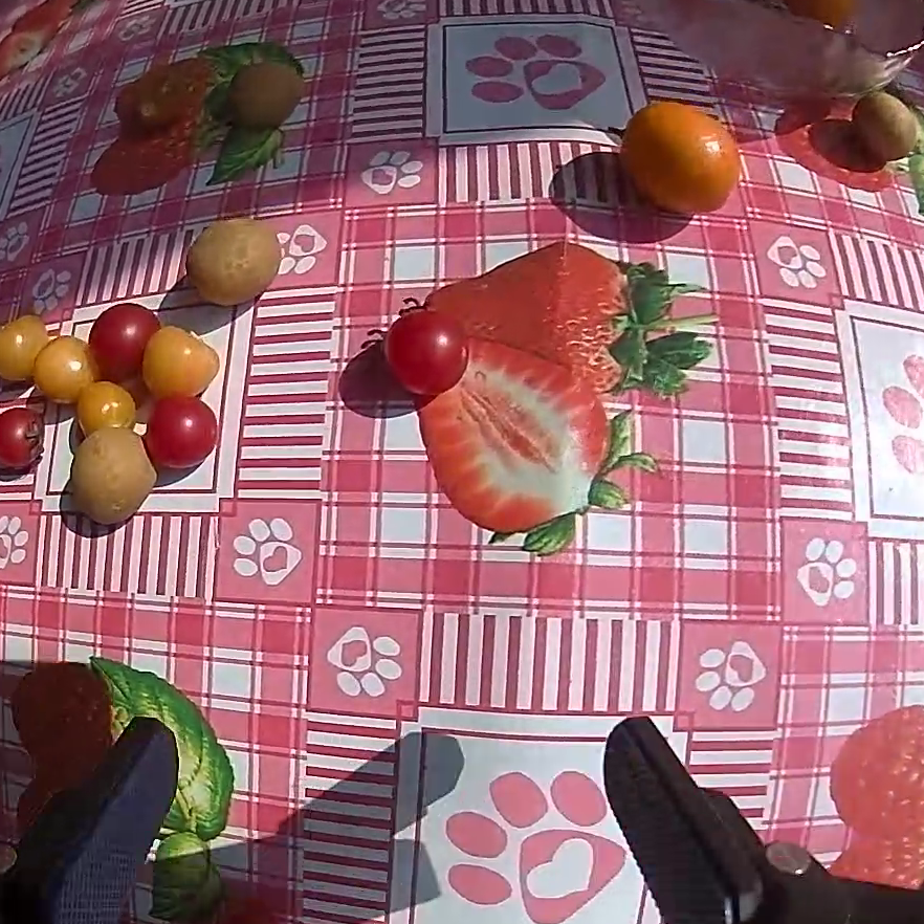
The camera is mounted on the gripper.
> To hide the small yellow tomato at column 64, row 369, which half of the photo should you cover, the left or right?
left
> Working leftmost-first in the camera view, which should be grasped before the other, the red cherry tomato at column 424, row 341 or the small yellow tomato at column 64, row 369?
the small yellow tomato
